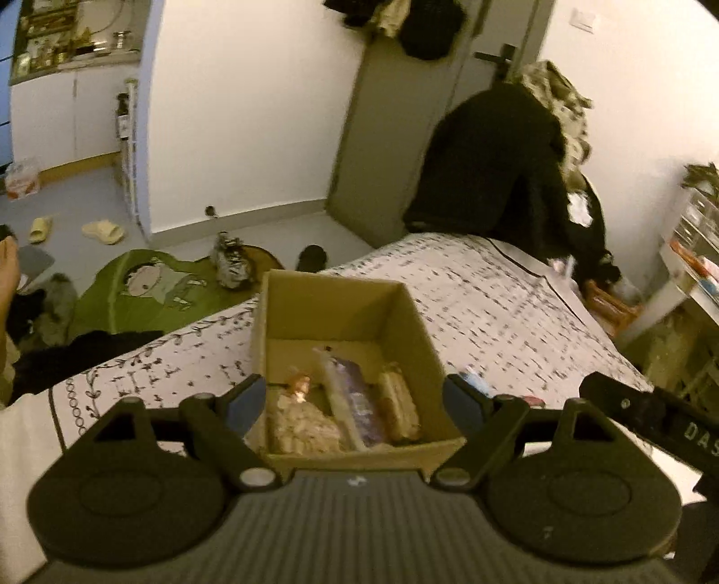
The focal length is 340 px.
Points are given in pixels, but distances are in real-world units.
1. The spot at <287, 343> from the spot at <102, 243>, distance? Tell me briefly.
Somewhere around 121.7cm.
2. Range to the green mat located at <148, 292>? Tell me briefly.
Around 96.5cm.
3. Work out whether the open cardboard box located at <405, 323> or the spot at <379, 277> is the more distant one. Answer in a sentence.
The spot at <379, 277> is further.
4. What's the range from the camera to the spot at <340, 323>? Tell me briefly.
Depth: 38.6cm.
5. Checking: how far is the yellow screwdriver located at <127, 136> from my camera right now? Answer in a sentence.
I can't find the yellow screwdriver in this picture.
